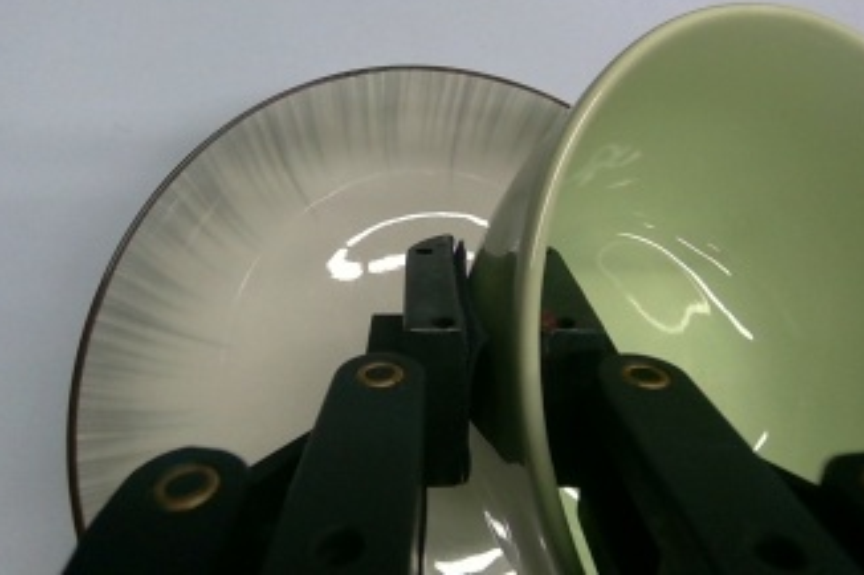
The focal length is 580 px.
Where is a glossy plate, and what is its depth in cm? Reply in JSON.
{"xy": [364, 165], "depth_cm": 17.1}
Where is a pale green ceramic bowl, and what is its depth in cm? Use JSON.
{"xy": [751, 197], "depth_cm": 16.3}
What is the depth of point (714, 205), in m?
0.167
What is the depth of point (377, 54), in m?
0.197
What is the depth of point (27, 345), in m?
0.144
